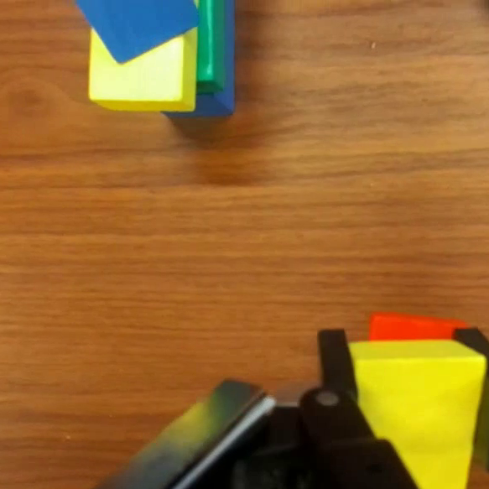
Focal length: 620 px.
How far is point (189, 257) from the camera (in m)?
0.265
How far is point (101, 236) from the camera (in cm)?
27.0
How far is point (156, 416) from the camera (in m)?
0.276
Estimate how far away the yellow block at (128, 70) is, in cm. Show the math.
True size: about 3.3 cm
Opposite edges: (90, 70), (195, 70)
Size in the image = 195 - 90 = 105 px
Distance from the camera = focal length * true size / size in the image = 620 * 3.3 / 105 = 19.5 cm
